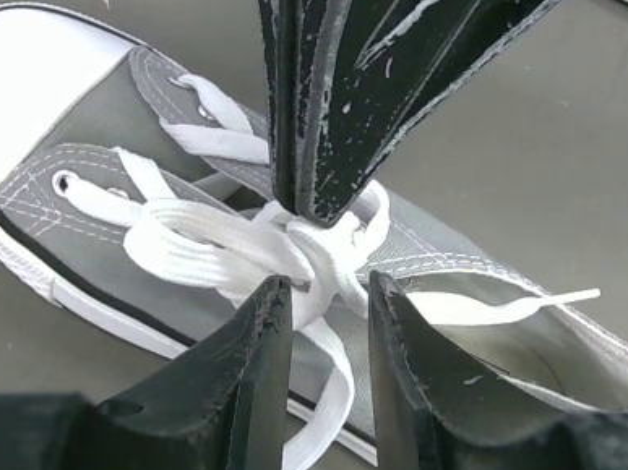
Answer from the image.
Prompt: the depth at the spot at (250, 140)? In mm, please.
Response: 191

Prompt: Give the depth of the spot at (258, 135) relative to the camera. In mm, please.
Response: 201

Prompt: How far is the spot at (612, 102) from where the picture was taken? In mm, please.
Response: 298

Prompt: what is distance of the spot at (453, 195) to the camera
In mm, please.
Response: 264

